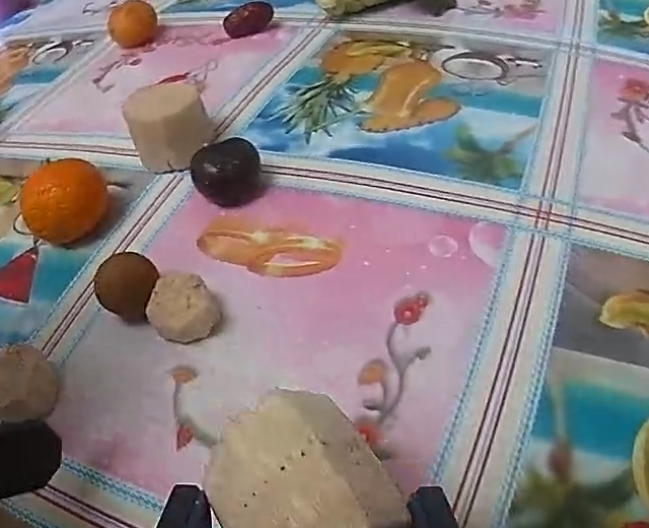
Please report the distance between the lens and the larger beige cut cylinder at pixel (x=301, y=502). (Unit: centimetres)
Looks like 9.9 cm.
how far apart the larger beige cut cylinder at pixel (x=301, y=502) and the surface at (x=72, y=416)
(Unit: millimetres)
Close to 107 mm.
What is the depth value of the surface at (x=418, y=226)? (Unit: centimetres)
About 21.4 cm.
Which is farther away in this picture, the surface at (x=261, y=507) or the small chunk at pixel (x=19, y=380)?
The small chunk at pixel (x=19, y=380) is the more distant one.
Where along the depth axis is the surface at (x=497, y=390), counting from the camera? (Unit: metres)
Its depth is about 0.165 m.
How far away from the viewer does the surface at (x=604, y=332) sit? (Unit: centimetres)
Estimated at 17.4 cm.
